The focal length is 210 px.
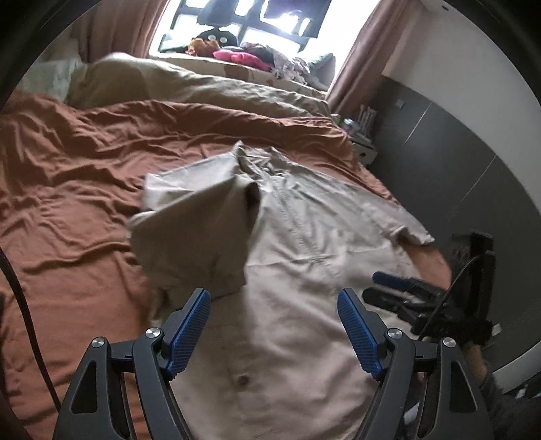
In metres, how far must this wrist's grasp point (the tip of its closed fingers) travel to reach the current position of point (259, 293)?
0.206

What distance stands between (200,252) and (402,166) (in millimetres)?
1785

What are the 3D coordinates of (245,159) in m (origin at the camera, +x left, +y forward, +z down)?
(0.071, 0.561, -0.213)

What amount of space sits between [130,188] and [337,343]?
0.526 metres

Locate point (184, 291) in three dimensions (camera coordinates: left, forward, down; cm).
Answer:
(12.6, 27.6, 8.1)

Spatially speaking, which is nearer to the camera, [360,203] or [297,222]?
[297,222]

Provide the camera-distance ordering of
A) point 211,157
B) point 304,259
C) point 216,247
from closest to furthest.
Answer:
point 216,247 → point 304,259 → point 211,157

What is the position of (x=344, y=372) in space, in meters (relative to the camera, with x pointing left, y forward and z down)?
(-0.117, 0.267, 0.221)

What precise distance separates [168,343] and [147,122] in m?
0.735

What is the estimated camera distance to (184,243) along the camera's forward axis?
0.258 m

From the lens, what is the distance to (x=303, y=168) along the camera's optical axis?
26.60 inches

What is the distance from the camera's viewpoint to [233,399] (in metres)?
0.199

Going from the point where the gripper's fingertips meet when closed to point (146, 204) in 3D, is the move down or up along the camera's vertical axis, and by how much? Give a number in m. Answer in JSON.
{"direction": "up", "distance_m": 0.095}

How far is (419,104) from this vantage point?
117.6cm

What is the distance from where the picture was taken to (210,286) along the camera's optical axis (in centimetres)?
28.9

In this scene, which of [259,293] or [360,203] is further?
[360,203]

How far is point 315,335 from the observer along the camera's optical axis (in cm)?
30.4

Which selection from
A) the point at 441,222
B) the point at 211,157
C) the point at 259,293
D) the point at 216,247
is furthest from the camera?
the point at 441,222

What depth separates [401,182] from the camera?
1468mm

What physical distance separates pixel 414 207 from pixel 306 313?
157.2 centimetres

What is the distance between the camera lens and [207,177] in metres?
0.468

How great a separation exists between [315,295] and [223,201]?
233 millimetres

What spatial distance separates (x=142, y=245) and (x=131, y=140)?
1.472 feet

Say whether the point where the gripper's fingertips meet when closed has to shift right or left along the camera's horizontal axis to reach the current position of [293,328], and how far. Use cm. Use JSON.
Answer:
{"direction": "right", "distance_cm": 3.6}

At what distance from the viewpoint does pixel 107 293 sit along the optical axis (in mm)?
233

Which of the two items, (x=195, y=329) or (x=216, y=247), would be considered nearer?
(x=195, y=329)

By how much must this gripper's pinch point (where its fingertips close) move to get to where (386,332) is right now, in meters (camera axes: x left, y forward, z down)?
(-0.056, -0.048, 0.013)
